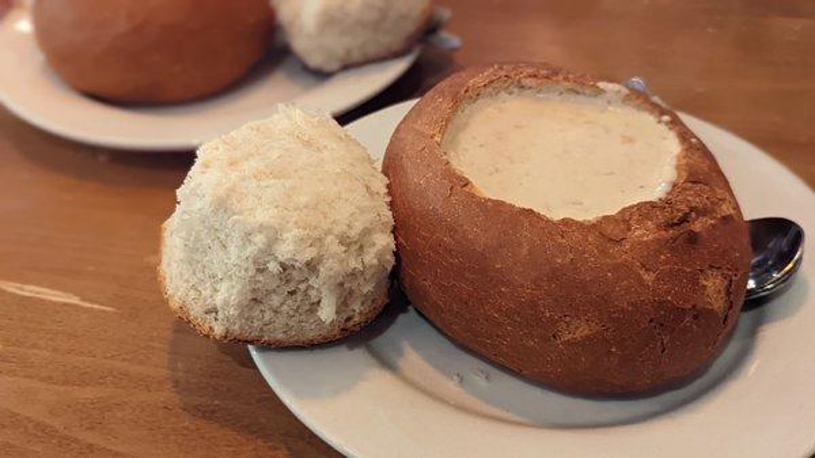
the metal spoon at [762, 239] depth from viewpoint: 51 cm.
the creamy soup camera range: 49 cm.
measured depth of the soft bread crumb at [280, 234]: 44 cm.
